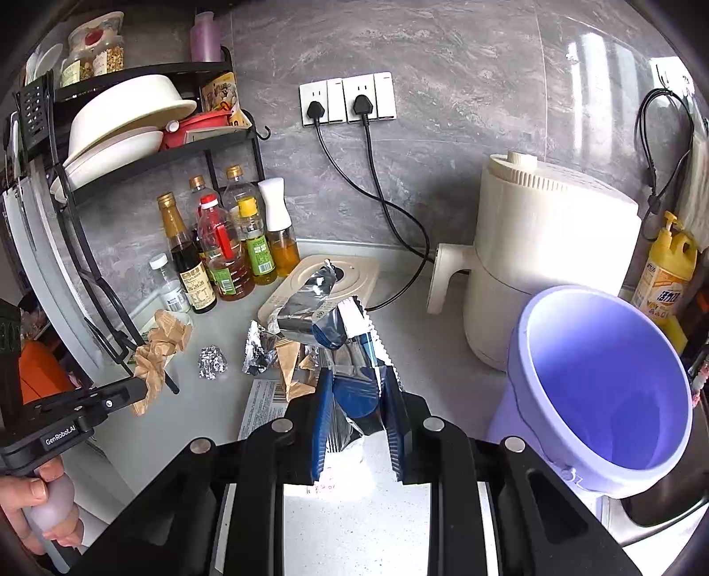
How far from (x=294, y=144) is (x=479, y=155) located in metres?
0.347

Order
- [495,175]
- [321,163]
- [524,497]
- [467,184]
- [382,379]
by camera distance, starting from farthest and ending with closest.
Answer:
[321,163] > [467,184] > [495,175] > [382,379] > [524,497]

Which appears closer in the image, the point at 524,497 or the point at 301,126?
the point at 524,497

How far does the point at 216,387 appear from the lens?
1.145ft

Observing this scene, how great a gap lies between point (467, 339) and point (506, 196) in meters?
0.210

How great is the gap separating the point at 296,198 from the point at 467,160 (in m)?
0.349

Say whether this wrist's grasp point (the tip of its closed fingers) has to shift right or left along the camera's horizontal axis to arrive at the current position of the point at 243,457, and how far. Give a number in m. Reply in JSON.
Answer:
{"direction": "left", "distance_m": 0.031}

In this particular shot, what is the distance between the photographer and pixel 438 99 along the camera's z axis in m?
0.331

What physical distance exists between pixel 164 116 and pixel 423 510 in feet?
1.826

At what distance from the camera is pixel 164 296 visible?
46.0 centimetres

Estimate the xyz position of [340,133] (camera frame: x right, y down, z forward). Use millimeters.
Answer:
(-25, -309, 423)

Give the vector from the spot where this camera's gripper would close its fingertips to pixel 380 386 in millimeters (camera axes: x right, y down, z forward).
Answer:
(10, -3, -20)

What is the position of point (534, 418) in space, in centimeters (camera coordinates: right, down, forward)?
(10.2, 6.5, 12.0)

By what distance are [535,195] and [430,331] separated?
260mm

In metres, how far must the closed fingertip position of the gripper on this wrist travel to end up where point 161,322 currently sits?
0.164

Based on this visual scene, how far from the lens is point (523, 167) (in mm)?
217

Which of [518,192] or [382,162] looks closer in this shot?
[518,192]

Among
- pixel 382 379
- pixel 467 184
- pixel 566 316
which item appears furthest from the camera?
pixel 467 184

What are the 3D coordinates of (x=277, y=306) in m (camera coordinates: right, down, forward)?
(-0.129, 0.004, 0.444)

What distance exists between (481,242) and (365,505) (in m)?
0.318

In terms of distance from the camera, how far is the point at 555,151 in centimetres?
30.3

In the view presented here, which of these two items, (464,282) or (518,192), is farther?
(464,282)

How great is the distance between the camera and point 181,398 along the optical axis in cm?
33.0

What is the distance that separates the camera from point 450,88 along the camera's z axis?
1.024 ft

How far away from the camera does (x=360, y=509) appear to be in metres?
0.212

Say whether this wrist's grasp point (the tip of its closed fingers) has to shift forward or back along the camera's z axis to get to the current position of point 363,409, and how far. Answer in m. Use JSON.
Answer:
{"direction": "back", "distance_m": 0.020}

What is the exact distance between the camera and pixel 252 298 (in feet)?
1.708
